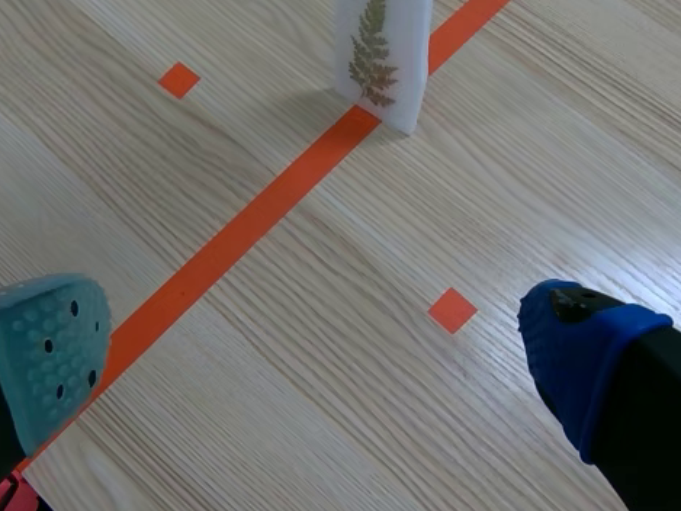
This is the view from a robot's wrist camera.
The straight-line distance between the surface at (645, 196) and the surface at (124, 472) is 12.7 inches.
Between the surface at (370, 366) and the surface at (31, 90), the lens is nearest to the surface at (370, 366).
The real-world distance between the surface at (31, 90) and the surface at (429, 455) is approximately 12.7 inches.
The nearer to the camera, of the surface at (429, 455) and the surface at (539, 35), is the surface at (429, 455).
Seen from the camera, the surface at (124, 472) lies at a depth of 11.1 inches.
